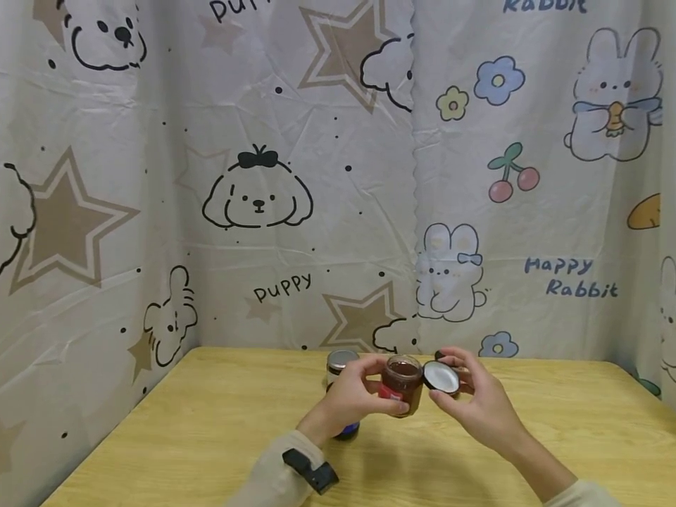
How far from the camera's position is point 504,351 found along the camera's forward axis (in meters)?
0.797

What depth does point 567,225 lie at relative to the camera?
28.33 inches

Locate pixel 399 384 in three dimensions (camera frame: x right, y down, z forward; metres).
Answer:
(0.083, 0.195, 0.462)

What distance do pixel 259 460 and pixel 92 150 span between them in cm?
57.1

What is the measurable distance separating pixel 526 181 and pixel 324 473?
2.223 ft

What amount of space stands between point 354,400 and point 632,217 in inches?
27.74

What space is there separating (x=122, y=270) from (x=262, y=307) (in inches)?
12.05

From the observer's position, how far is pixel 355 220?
2.458ft

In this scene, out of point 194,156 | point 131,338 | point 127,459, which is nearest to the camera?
point 127,459

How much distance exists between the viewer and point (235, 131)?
0.706 metres

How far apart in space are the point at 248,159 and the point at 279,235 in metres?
0.187

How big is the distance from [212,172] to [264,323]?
0.395 metres

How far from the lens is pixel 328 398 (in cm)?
47.0

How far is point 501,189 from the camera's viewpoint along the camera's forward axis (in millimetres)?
700

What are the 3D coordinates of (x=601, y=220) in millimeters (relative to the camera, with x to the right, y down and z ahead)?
(553, -77, 705)

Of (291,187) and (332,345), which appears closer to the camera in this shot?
(291,187)

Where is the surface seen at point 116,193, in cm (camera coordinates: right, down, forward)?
(-37.1, -11.1, 59.7)

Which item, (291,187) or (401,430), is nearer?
(401,430)

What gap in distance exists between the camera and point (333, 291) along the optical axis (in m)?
0.789

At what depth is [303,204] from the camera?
74.8cm

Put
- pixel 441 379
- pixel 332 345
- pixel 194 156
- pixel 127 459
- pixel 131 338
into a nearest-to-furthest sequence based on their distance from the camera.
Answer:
1. pixel 441 379
2. pixel 127 459
3. pixel 131 338
4. pixel 194 156
5. pixel 332 345

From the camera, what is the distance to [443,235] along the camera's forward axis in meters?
0.743
